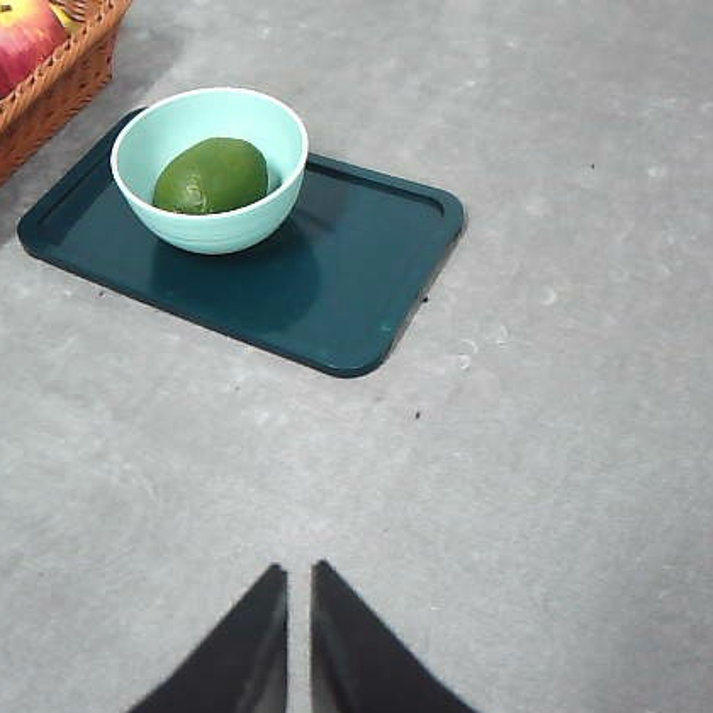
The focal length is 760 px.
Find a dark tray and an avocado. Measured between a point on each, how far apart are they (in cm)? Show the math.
Dark tray: pixel (369, 270), depth ~ 48.0 cm
Avocado: pixel (213, 175), depth ~ 45.5 cm
Offset in the image plane ~ 10.8 cm
Depth offset = 48.0 - 45.5 = 2.5 cm
Distance = sqrt(offset in the image plane**2 + depth offset**2) = sqrt(10.8**2 + 2.5**2) = 11.1 cm
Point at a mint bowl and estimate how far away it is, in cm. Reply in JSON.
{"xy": [209, 218], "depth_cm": 43.3}
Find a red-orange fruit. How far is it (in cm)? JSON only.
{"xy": [14, 39], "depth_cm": 53.0}
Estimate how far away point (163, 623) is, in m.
0.36
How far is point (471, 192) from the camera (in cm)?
52.0
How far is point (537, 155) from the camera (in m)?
0.54
